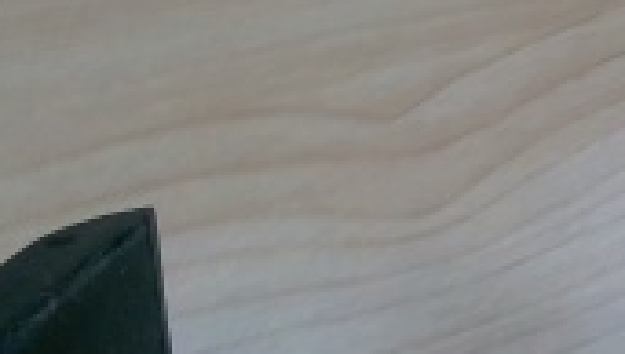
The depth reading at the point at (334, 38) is 0.180 m.
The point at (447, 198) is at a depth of 0.148 m.
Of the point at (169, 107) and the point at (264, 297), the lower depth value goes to the point at (264, 297).
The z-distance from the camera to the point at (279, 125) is 0.164 m.
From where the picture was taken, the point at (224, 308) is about 0.138 m away.
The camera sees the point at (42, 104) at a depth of 0.172 m.
